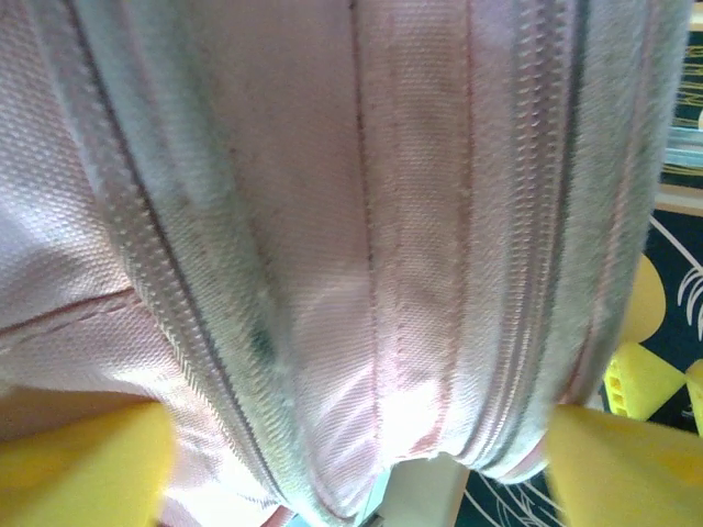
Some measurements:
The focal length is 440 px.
How should I move — left/right, up/down — so the gripper aims at the bag at (x=385, y=220) (m)? Positive means right and down. [0.005, -0.042]
How far is it, along the gripper's heading, from the fingertips to the bag at (x=385, y=220) (m)? 0.012
